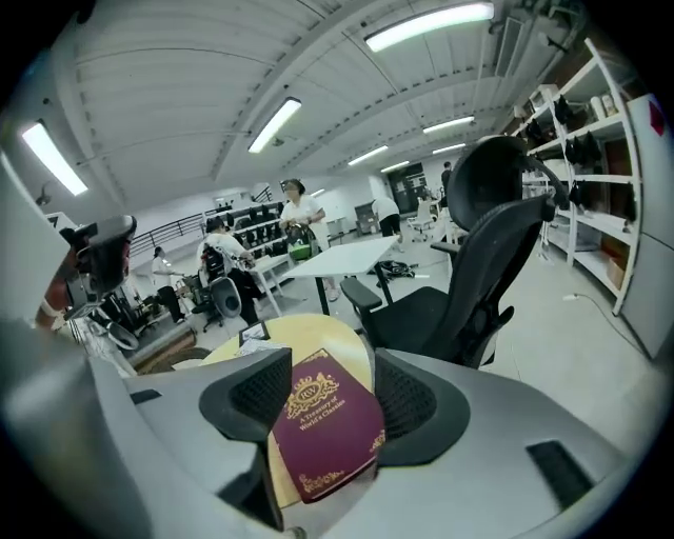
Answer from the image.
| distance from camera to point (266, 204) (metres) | 3.18 |
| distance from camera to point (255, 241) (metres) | 3.05 |
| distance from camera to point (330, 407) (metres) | 0.20 |
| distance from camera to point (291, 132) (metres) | 2.37 |
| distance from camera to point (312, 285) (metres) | 3.01 |
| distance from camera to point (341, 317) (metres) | 1.74 |
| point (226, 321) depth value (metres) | 2.59 |
